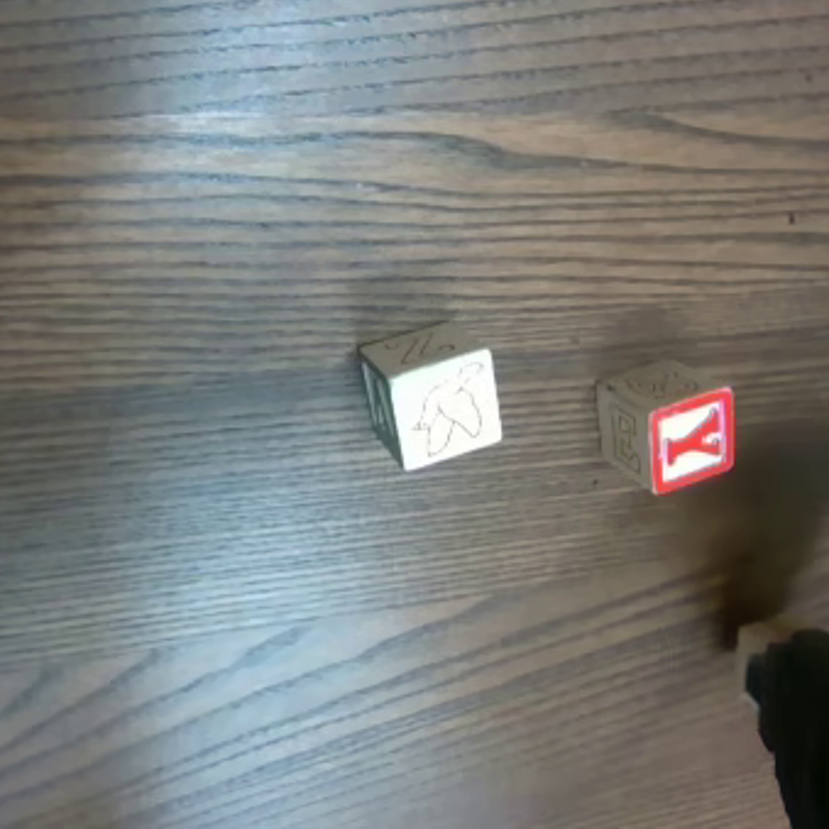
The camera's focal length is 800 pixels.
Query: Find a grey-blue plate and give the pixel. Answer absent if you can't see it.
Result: absent
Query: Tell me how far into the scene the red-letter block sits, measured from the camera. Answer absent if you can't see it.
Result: around 0.243 meters
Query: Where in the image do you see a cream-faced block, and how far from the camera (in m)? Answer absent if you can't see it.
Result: (434, 407), 0.220 meters
